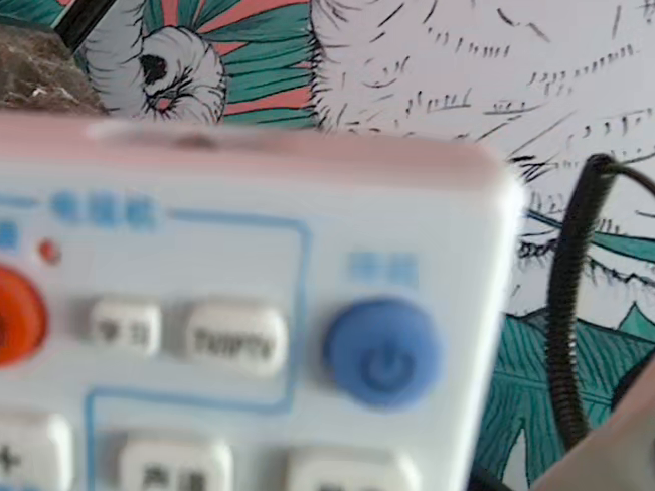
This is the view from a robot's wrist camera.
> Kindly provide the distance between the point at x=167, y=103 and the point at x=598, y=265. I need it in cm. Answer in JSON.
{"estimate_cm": 51.2}
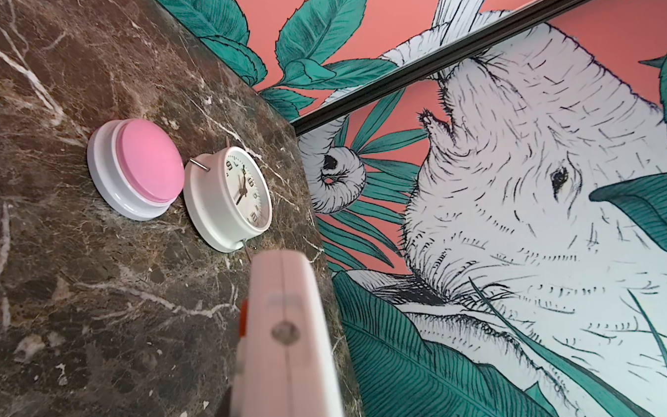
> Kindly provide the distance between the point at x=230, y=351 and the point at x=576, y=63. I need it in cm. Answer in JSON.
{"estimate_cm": 81.5}
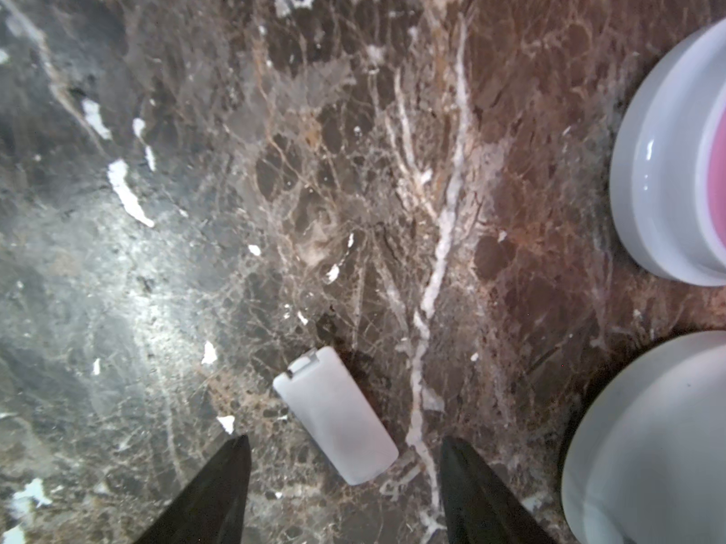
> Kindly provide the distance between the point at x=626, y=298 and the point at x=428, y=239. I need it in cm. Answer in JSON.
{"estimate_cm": 8.9}
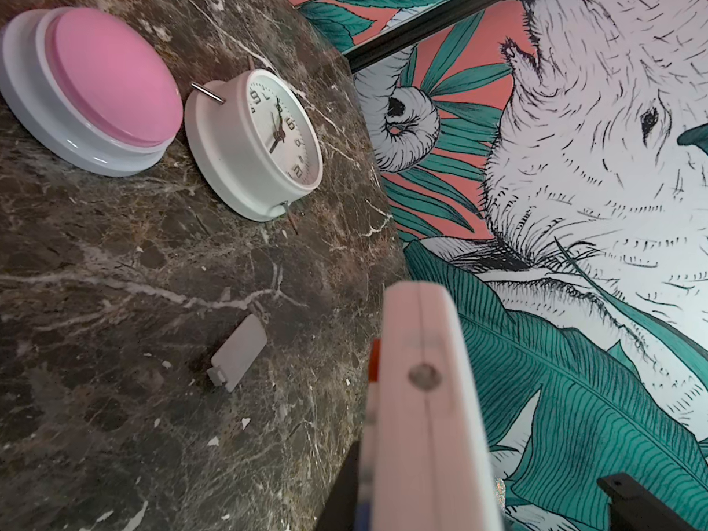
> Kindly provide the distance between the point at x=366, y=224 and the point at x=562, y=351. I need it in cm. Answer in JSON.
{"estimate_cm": 42.6}
